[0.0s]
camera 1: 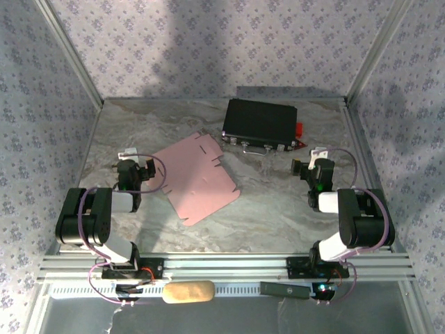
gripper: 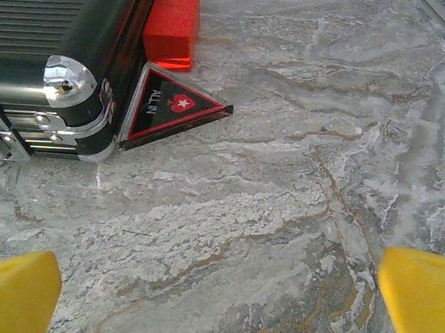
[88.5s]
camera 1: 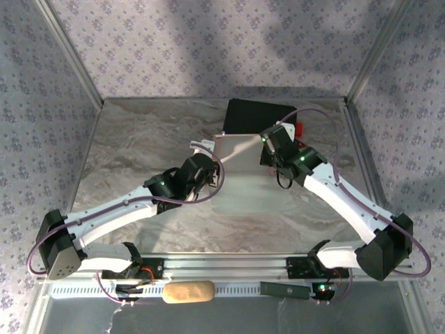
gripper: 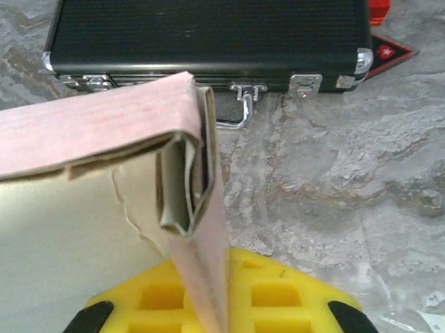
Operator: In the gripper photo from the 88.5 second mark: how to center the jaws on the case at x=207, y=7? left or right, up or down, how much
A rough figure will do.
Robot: I'd say 1 centimetre to the left and 6 centimetres up.
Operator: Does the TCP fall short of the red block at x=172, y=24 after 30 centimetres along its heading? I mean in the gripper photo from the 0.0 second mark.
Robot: no
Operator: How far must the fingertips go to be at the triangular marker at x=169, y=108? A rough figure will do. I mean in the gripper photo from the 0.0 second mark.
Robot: It's 12 centimetres.
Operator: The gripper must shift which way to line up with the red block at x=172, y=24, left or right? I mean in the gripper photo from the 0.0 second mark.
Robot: Should be left.
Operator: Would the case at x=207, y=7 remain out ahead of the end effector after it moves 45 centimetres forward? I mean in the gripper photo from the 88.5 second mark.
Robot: no
